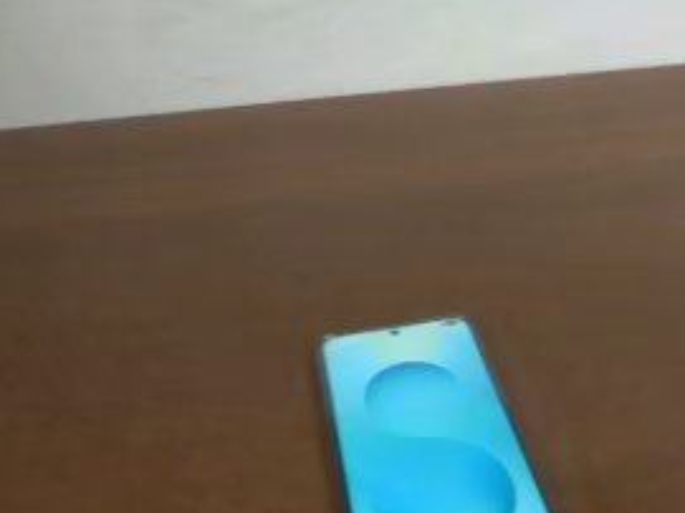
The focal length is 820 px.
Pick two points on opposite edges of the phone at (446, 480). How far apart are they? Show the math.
True span ≈ 6.7 cm
Edges: (347, 499), (526, 465)
Span in pixels = √((526 - 347)² + (499 - 465)²) = 182 px
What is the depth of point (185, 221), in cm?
48.9
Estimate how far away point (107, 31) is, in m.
0.601
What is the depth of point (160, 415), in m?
0.350
